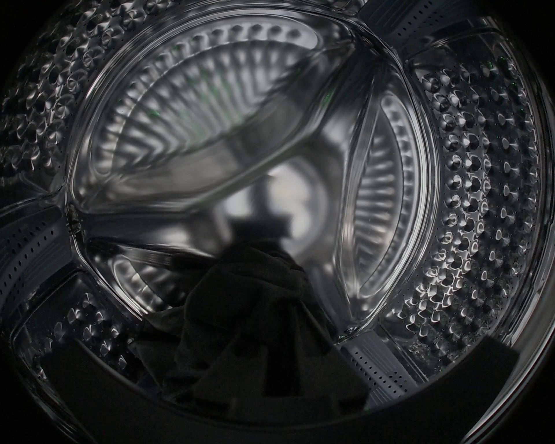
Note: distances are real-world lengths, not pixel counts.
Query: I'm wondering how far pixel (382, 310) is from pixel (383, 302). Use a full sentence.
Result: The actual distance between pixel (383, 302) and pixel (382, 310) is close to 1.8 cm.
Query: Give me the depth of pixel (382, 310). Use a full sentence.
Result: From the viewpoint of this photo, pixel (382, 310) is 20.2 cm away.
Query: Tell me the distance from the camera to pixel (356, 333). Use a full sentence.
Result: Looking through the camera, pixel (356, 333) is about 19.6 cm away.
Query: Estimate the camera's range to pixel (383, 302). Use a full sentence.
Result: Pixel (383, 302) lies at roughly 20.1 cm from the camera.
